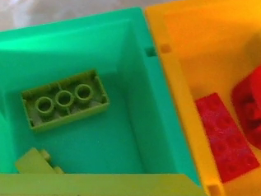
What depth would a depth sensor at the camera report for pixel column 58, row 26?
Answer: 0.205 metres
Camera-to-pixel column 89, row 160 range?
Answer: 0.255 metres
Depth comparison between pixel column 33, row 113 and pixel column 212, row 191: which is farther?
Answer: pixel column 33, row 113
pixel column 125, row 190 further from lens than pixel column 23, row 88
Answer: no
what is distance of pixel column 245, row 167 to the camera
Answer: 0.255 metres
